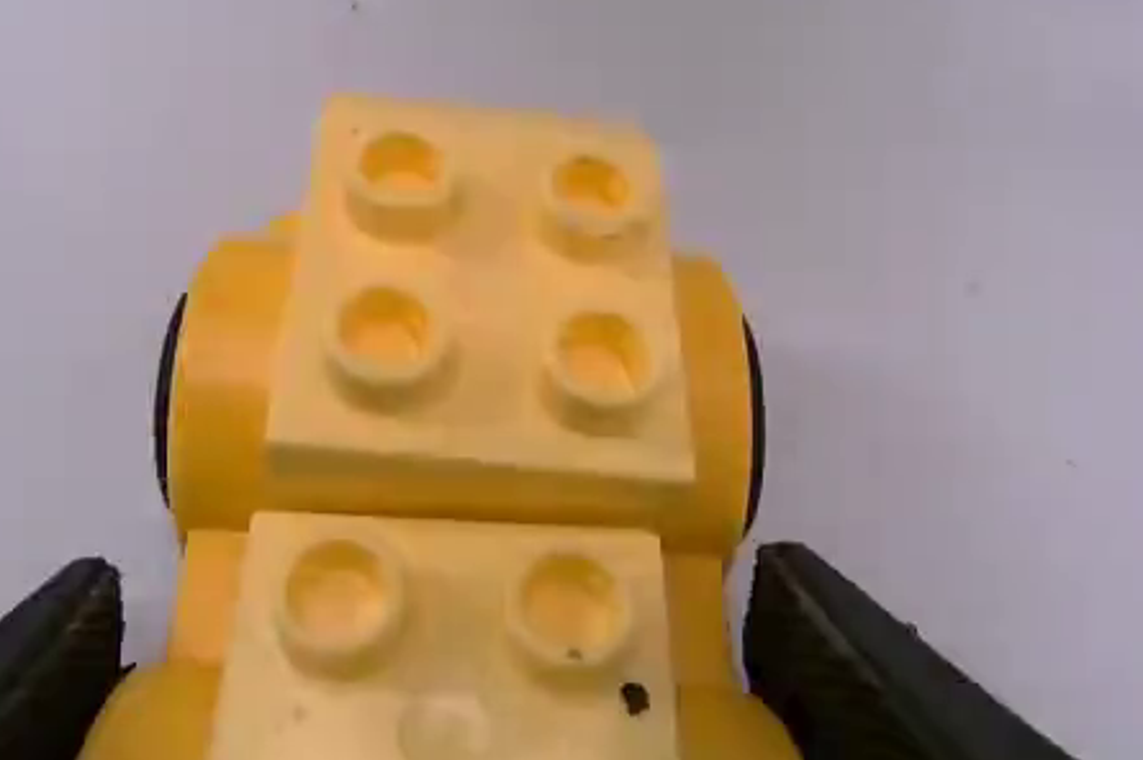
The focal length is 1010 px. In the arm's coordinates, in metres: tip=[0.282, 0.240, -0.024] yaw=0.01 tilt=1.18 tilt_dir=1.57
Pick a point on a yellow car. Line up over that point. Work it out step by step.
Yellow car: at (448, 591)
Where the gripper would land: (444, 612)
Error right in the picture ≈ 0.000 m
Error up in the picture ≈ -0.007 m, after correcting for the viewing angle (in raw pixels, the point is above the landing spot)
Picture right, in the arm's axes = (cos(yaw), sin(yaw)) = (cos(0.01), sin(0.01)) = (1.000, 0.010)
Picture up, in the arm's axes = (-sin(yaw), cos(yaw)) = (-0.010, 1.000)
Move = error right * picture right + error up * picture up = 0.000 * (1.000, 0.010) + (-0.007) * (-0.010, 1.000) = (0.000, -0.007) m
Target = tip + move = (0.282, 0.240) + (0.000, -0.007) = (0.282, 0.233) m
Distance to move = sqrt(0.000^2 + (-0.007)^2) = 0.007 m
Already lined up (within 0.02 m)? 0.007 < 0.02, so yes
